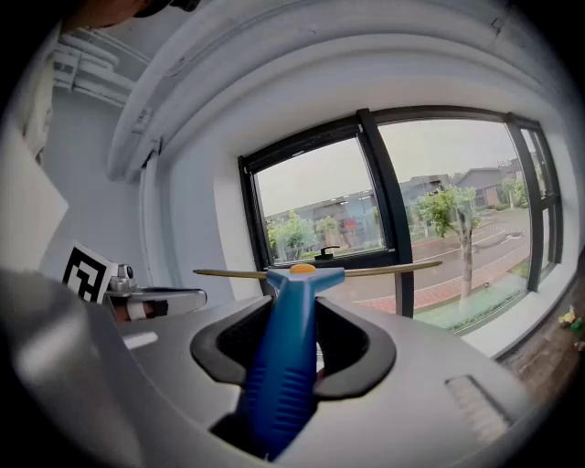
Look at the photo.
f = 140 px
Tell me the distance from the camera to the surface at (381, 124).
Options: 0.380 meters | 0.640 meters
0.640 meters
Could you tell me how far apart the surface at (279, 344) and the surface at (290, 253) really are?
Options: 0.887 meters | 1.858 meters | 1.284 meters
0.887 meters
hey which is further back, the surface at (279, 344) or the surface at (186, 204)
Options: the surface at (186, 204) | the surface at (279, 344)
the surface at (186, 204)
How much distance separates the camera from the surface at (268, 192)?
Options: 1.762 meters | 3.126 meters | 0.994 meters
0.994 meters
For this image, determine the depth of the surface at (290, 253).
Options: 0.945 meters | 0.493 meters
0.945 meters
